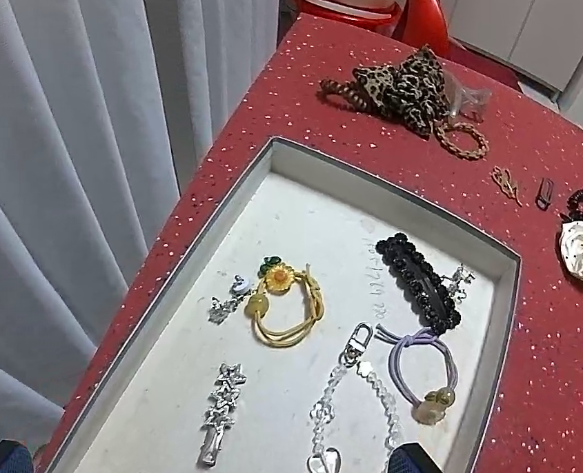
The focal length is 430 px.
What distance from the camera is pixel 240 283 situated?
10.76 inches

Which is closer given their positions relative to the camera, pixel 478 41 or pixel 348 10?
pixel 348 10

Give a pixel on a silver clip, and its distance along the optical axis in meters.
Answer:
[221, 424], 0.226 meters

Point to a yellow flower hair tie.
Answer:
[283,307]

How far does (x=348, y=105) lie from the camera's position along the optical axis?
41.2 centimetres

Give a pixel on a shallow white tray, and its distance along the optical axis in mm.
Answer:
[297, 158], 324 mm

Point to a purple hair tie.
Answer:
(421, 369)

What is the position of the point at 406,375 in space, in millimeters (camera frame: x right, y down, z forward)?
(76, 85, 258)

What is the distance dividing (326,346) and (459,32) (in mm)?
1757

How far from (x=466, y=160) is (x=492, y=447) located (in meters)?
0.261

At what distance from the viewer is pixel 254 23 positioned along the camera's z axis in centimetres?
89.1

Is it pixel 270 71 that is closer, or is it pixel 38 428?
pixel 270 71

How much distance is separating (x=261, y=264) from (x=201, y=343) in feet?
0.228

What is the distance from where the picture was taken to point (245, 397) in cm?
23.8

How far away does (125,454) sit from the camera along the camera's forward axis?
0.209m

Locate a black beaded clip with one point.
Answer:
(421, 283)

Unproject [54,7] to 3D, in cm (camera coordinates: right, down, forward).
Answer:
(-19.0, -21.6, 29.5)

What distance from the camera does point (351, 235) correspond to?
0.314 metres

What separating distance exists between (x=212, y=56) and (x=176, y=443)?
0.666 metres

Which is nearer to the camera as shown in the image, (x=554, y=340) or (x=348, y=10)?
(x=554, y=340)

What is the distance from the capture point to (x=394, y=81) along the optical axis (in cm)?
40.4

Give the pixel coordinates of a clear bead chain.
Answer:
(349, 438)

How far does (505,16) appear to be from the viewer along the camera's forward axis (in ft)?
4.610
